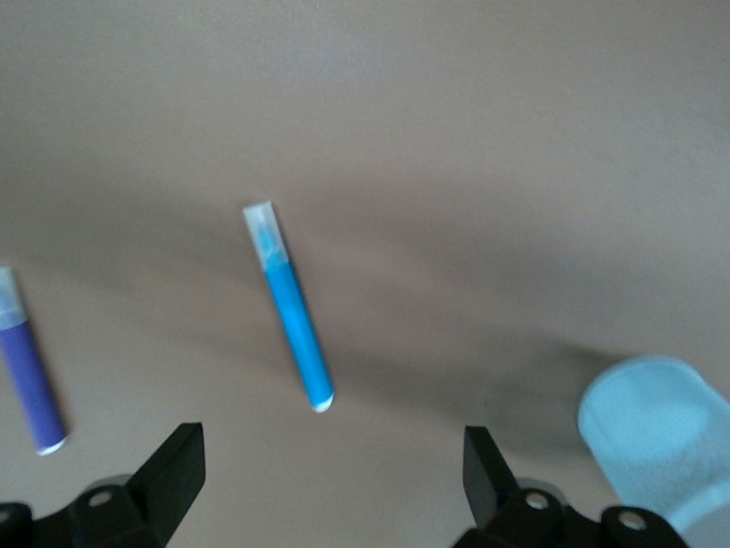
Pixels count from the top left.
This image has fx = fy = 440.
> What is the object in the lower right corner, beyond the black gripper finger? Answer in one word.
Cup
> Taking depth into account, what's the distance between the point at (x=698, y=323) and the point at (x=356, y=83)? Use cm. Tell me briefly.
The 3D distance between the point at (x=698, y=323) and the point at (x=356, y=83) comes to 24.2 cm.
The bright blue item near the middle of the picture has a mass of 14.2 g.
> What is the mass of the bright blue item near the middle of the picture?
Its mass is 14.2 g.
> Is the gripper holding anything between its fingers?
No, nothing is held
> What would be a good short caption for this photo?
Two markers and a light blue cup
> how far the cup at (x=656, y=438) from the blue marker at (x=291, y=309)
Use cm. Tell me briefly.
The cup at (x=656, y=438) and the blue marker at (x=291, y=309) sit about 25.2 cm from each other.
